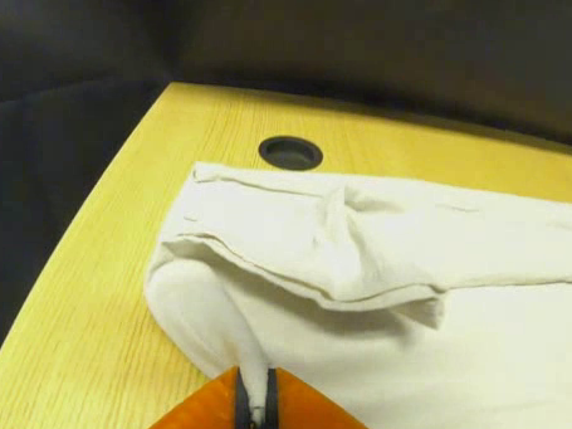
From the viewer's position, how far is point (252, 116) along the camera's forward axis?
387 millimetres

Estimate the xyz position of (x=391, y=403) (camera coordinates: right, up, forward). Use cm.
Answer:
(4.8, -9.5, 15.7)

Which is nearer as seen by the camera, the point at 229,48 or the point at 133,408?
the point at 133,408

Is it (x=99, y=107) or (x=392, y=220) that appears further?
(x=99, y=107)

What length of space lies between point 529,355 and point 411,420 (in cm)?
8.5

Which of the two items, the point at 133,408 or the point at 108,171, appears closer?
the point at 133,408

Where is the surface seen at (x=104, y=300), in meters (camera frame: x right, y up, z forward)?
(-0.095, -0.053, 0.194)

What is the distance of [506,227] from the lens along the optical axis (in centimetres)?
26.7

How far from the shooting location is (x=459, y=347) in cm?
18.4

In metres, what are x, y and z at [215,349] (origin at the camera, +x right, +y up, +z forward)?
(-0.029, -0.065, 0.161)

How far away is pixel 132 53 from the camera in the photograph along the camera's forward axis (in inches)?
14.59

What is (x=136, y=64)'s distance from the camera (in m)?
0.38

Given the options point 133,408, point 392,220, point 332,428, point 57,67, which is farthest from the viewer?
point 57,67

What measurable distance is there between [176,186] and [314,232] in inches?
4.40

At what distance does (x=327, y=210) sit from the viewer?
0.25 meters

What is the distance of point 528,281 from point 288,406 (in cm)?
19.5

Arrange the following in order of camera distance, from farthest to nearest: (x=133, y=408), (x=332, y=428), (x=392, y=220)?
(x=392, y=220) > (x=133, y=408) > (x=332, y=428)

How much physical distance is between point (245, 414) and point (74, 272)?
5.87 inches

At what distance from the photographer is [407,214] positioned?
0.26m

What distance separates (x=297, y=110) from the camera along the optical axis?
16.19 inches

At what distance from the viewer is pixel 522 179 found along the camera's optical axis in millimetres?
360

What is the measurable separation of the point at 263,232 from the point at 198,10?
0.843 feet

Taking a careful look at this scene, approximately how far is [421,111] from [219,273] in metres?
0.33
